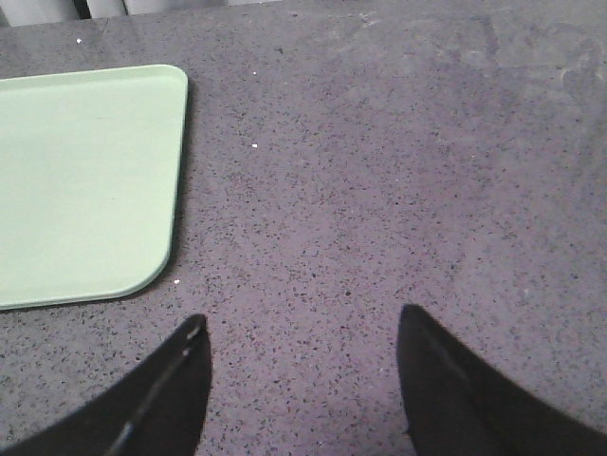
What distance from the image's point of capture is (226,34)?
0.533m

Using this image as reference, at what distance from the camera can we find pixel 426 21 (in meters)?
0.523

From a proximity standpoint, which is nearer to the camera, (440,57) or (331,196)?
(331,196)

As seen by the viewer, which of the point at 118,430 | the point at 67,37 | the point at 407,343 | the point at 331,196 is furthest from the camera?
the point at 67,37

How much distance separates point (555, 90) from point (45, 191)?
45.3 cm

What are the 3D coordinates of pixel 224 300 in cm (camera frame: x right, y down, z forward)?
(-5.1, 5.6, 31.2)

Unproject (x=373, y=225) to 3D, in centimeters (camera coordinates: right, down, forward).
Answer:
(5.4, 0.6, 34.5)

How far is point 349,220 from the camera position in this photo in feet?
1.144

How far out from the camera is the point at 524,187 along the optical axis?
359 millimetres

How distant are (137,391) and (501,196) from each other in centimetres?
33.3

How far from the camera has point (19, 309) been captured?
317 mm

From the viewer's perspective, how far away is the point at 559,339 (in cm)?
28.2

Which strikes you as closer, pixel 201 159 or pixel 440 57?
pixel 201 159

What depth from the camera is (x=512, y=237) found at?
331 mm

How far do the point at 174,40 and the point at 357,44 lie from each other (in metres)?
0.206

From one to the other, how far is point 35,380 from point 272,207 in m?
0.190

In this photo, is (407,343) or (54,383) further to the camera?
(54,383)

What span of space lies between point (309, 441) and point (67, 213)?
0.823 ft

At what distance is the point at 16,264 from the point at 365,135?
0.290m

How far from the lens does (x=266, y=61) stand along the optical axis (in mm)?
493

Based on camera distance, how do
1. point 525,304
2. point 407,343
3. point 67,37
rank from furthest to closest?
point 67,37
point 525,304
point 407,343

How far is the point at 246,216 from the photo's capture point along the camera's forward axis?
0.357 m

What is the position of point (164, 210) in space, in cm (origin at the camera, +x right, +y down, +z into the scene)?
(-10.5, -0.5, 36.3)
